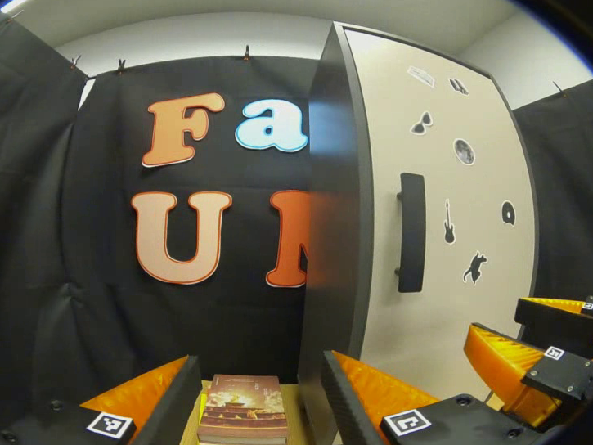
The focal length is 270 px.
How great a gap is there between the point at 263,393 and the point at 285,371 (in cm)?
27.4

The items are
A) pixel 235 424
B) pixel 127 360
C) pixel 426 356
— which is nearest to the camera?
pixel 426 356

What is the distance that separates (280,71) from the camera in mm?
886

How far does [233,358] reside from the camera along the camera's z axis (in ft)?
2.420

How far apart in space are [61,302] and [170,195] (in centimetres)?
60.3

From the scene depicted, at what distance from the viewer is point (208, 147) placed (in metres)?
0.802

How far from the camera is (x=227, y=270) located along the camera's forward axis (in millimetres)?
760

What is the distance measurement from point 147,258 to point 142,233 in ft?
0.316

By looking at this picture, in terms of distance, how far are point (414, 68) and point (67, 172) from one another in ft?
3.646

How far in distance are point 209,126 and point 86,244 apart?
64.7cm

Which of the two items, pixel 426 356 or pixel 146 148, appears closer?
pixel 426 356

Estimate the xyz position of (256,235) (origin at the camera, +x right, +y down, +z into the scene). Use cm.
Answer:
(-12.1, 4.6, 78.1)

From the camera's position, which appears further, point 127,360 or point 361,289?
point 127,360

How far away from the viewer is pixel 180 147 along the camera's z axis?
2.589 ft

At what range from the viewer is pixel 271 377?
590mm

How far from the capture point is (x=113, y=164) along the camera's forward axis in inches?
29.53

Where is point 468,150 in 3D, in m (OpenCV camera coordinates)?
(0.279, -0.132, 0.340)

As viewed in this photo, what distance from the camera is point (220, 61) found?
861mm

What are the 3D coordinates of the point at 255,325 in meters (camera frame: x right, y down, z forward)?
(-0.121, 0.368, 0.752)

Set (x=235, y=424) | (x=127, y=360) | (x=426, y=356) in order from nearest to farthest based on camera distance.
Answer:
(x=426, y=356)
(x=235, y=424)
(x=127, y=360)

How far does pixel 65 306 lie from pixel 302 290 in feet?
2.782

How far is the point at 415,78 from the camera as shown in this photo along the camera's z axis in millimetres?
345

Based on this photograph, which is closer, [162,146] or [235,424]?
[235,424]
